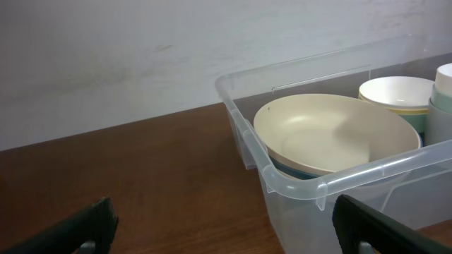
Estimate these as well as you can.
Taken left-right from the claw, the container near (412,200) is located 16 cm to the right.
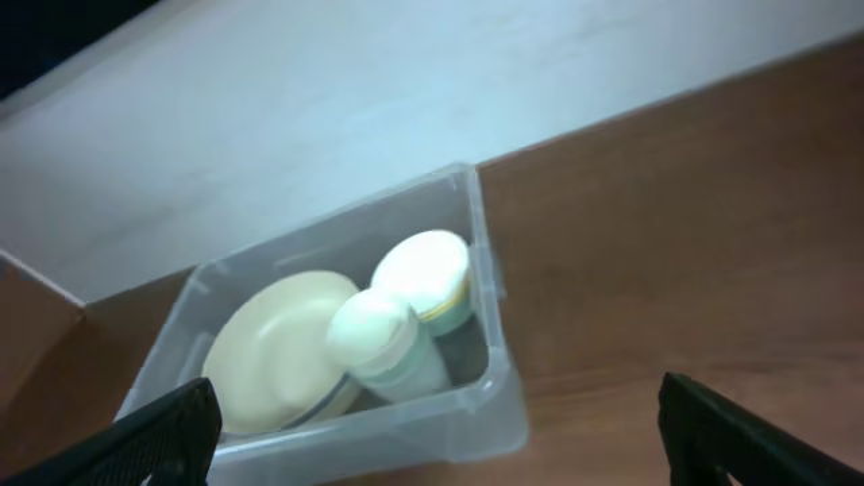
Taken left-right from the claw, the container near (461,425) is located 3 cm to the right.
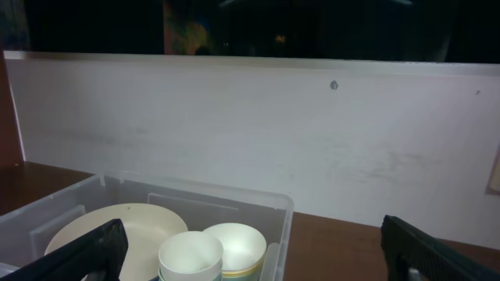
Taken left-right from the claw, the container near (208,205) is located 8 cm to the left.
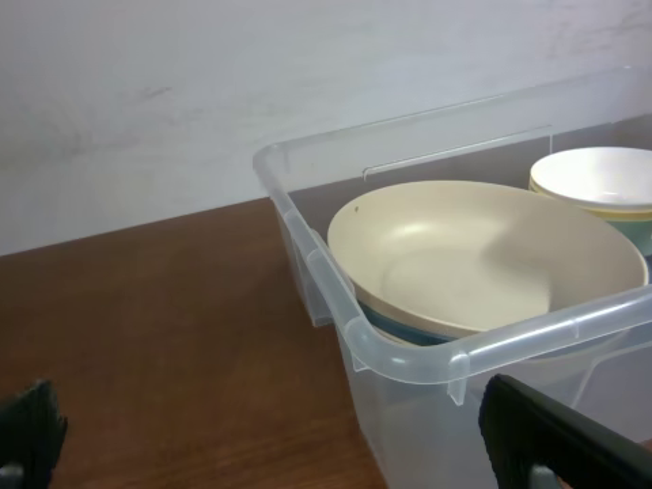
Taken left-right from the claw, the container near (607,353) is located 13 cm to the right.
